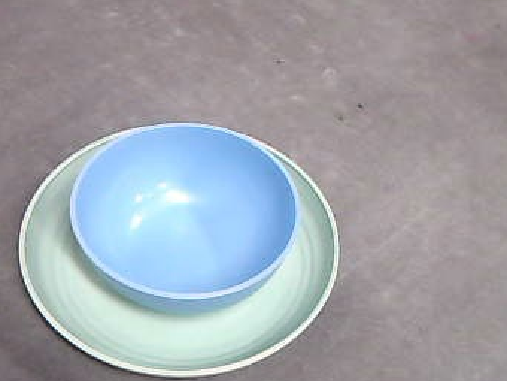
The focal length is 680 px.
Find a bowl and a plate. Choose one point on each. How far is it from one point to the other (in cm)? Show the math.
Bowl: pixel (185, 211), depth ≈ 46.7 cm
Plate: pixel (295, 301), depth ≈ 43.5 cm
Difference in the image plane ≈ 9.8 cm
Depth difference = 46.7 - 43.5 = 3.2 cm
Straight-line distance = √(difference in the image plane² + depth difference²) = √(9.8² + 3.2²) = 10.3 cm
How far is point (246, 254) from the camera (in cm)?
44.7
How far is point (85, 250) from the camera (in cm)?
39.1
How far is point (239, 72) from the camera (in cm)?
57.0
